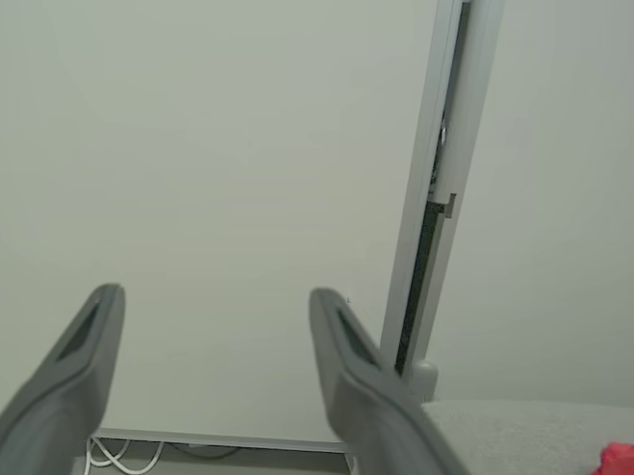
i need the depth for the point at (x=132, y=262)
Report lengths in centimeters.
65.1 cm.
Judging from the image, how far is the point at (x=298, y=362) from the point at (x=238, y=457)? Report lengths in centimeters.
24.9 cm.
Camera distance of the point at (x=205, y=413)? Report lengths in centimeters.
73.7 cm.
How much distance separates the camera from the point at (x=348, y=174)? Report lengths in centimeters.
66.5 cm.
